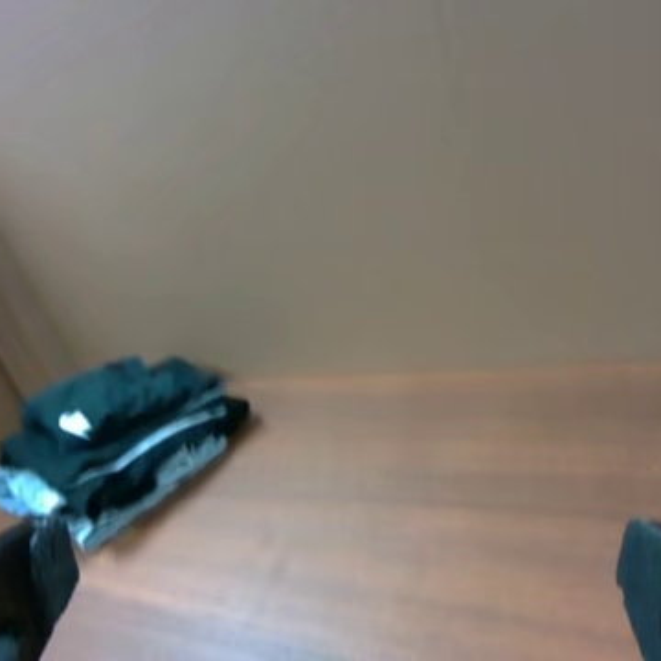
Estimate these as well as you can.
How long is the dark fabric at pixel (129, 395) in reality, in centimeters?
about 24.8 cm

